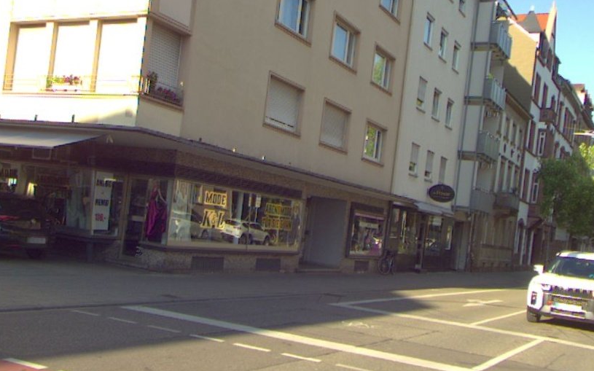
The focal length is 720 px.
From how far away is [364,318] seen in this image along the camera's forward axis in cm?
1392

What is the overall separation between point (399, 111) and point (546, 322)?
13.9 m

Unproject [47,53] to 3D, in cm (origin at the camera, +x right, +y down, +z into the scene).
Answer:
(-600, -305, 1707)

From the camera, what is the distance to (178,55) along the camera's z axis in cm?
1706

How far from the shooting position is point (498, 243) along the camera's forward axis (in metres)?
48.7

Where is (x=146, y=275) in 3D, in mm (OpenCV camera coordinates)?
(-3468, 1998, 16229)

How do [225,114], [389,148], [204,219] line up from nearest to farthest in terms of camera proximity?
[225,114], [204,219], [389,148]

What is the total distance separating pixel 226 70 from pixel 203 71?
1010mm

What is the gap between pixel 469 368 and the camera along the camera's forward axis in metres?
9.31

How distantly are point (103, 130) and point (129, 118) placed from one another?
1236 mm

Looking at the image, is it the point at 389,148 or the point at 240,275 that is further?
the point at 389,148

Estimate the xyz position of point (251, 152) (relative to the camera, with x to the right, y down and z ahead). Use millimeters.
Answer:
(-1268, -862, 19927)

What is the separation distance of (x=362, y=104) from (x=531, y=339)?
14220 millimetres

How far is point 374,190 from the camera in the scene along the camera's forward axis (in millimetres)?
28302

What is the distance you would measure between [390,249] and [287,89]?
10005 millimetres

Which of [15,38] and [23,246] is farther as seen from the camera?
[15,38]

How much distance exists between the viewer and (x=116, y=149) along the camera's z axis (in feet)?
58.4

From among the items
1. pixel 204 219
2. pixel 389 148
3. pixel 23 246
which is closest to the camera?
pixel 23 246

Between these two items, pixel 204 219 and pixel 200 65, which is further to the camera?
pixel 204 219

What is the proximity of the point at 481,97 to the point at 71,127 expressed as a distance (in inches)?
1080

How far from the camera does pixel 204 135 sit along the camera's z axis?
17846 mm

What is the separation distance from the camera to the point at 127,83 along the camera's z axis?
52.0 ft

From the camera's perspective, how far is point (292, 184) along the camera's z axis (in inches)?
874
